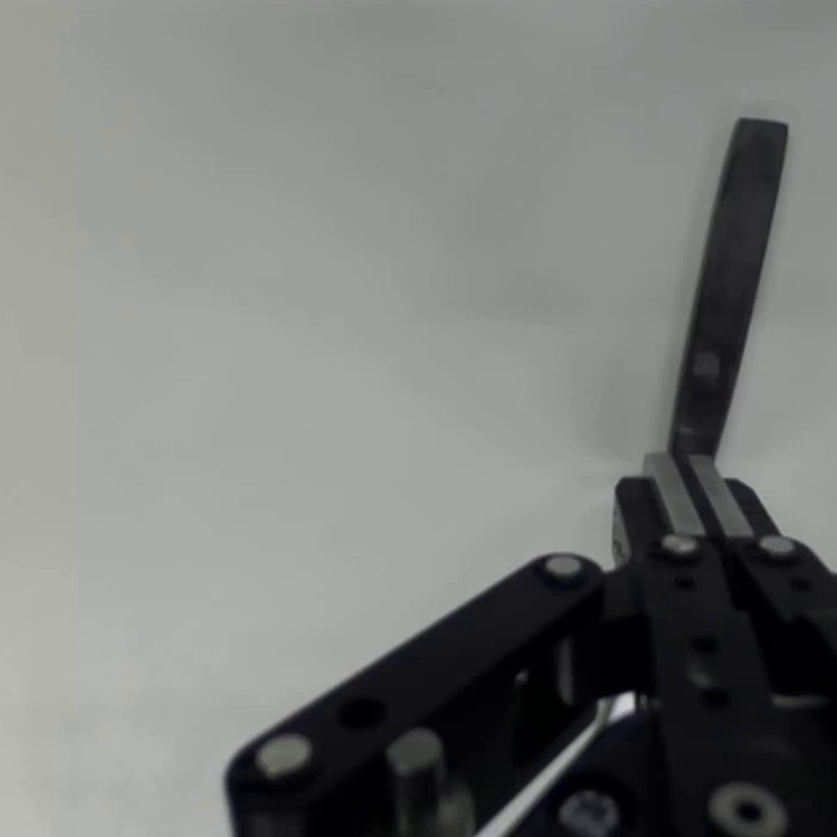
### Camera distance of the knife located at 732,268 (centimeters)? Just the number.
16

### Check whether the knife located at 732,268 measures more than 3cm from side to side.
no

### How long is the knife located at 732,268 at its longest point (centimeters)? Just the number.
7

